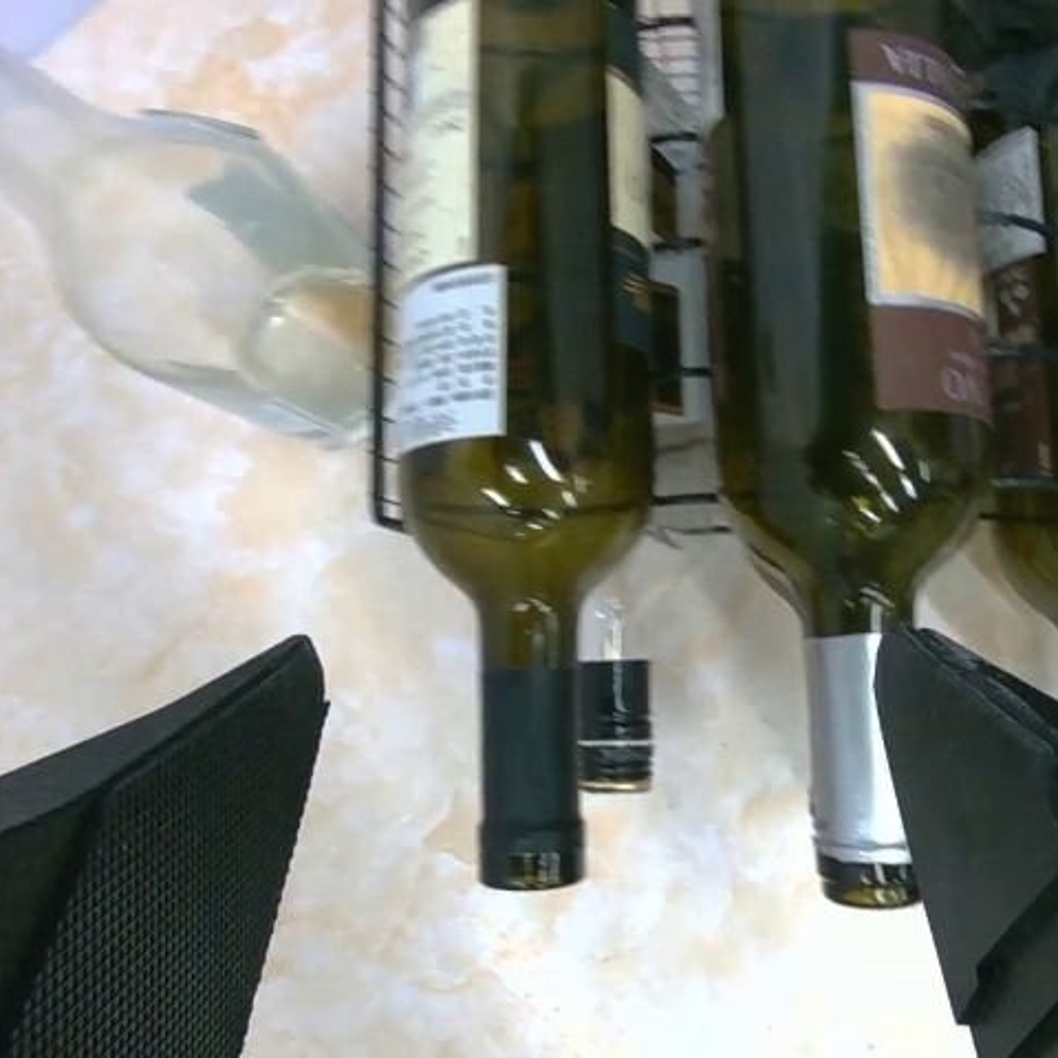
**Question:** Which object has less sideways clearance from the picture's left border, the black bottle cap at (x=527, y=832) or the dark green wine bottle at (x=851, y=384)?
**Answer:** The black bottle cap

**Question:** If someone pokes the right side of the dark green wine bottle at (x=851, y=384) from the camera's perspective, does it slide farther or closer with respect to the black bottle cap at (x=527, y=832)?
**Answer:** Closer

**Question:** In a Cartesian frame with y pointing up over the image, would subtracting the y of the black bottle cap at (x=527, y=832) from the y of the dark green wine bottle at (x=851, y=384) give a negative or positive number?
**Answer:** Positive

